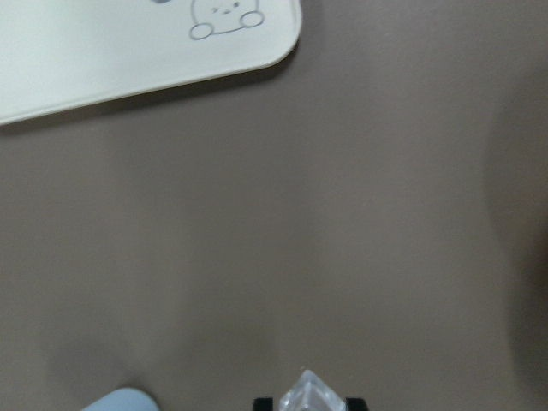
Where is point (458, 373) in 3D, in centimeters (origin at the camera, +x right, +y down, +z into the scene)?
(13.6, 12.6, 29.3)

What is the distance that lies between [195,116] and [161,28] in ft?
0.253

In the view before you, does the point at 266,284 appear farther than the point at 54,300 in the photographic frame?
No

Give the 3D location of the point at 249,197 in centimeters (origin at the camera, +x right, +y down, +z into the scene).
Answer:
(-2.0, -0.5, 31.2)

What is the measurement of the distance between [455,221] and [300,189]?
0.117m

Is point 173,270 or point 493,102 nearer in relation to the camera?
point 493,102

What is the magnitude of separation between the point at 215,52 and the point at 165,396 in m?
0.281

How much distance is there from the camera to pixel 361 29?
0.977 feet

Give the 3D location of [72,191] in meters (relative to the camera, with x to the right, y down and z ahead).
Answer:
(-0.171, -0.011, 0.334)

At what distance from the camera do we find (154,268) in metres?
0.325

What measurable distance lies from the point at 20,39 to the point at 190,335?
0.291m

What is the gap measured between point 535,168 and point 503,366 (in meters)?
0.146

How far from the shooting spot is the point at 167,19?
0.319 meters

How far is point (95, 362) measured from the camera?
33.4 cm

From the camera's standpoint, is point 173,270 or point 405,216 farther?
point 173,270

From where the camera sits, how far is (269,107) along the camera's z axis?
309mm

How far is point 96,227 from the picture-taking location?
13.04 inches

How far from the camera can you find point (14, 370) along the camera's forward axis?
13.59 inches

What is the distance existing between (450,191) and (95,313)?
30.1 cm

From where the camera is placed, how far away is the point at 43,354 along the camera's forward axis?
1.118 feet

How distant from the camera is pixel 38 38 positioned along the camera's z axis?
337mm
